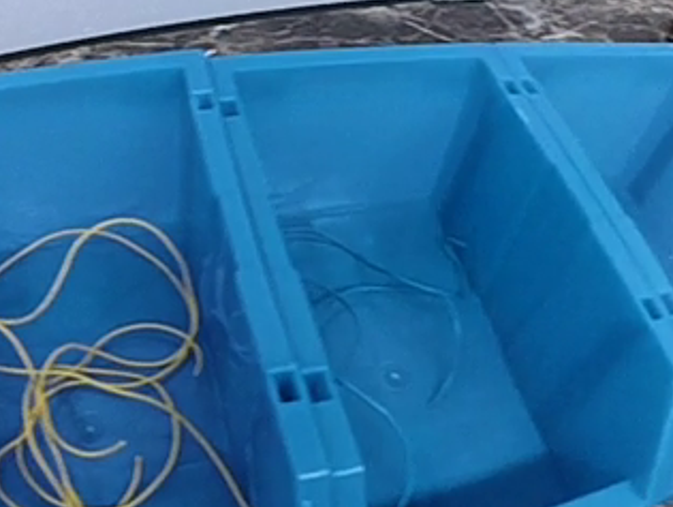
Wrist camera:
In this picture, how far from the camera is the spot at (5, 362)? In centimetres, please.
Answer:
~32.9 centimetres
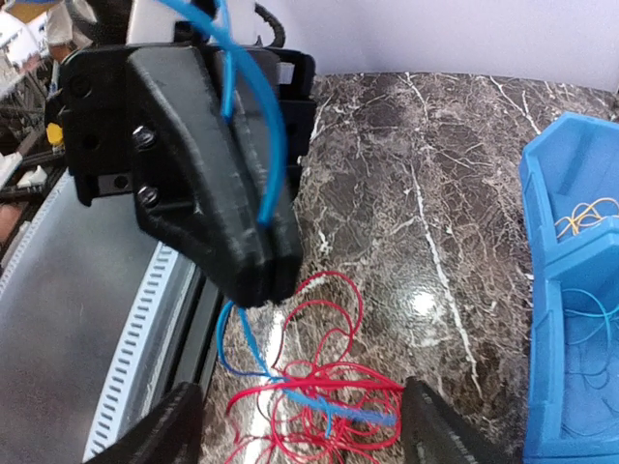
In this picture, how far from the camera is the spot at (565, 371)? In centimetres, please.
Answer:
~21.2 centimetres
